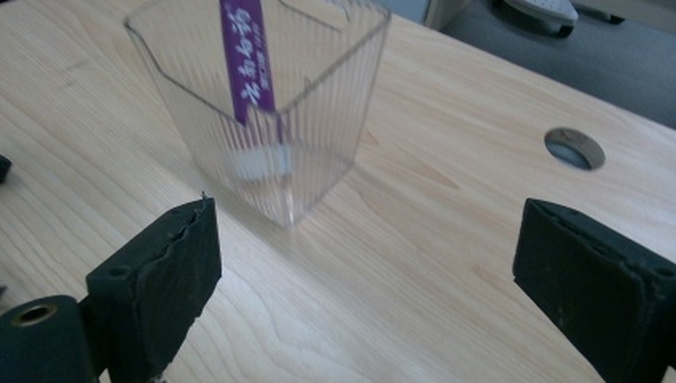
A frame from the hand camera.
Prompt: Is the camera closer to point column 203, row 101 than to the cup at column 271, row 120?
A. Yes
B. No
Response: B

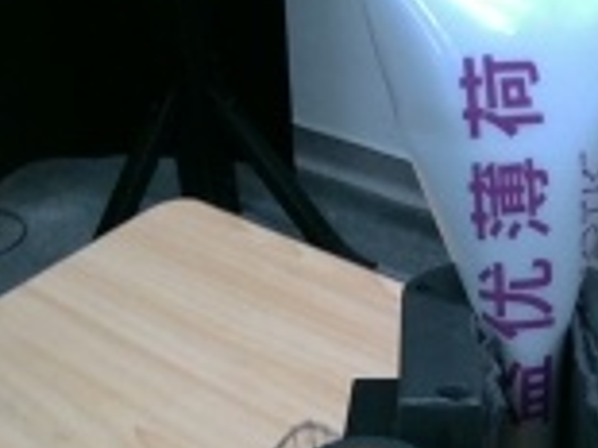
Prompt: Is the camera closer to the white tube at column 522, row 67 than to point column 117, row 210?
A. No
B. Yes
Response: B

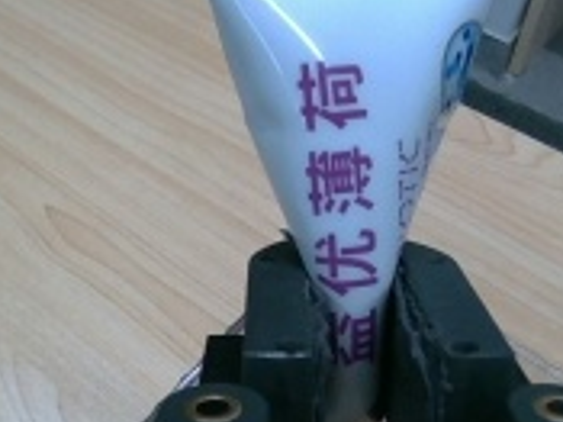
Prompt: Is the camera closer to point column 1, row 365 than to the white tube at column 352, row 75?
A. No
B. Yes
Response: A

